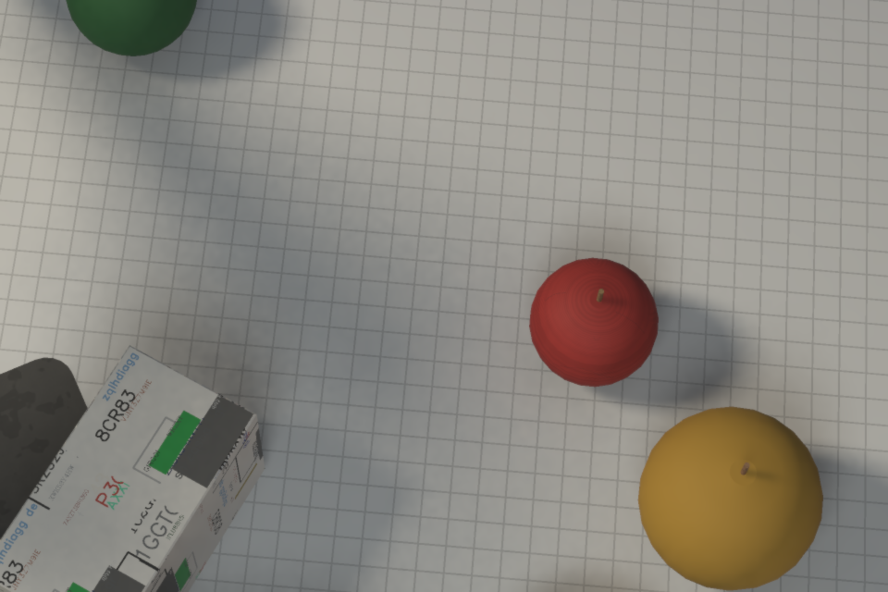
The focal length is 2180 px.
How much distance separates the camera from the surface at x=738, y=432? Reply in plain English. It's 97.9 centimetres away.
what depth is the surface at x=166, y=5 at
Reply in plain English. 108.1 centimetres.
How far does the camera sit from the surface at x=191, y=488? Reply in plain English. It's about 95.6 centimetres away.
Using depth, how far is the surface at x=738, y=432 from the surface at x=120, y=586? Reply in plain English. Around 28.2 centimetres, point to point.
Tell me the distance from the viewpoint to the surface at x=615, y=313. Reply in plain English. Its depth is about 101.9 centimetres.
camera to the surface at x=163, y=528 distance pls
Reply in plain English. It's about 94.8 centimetres away.
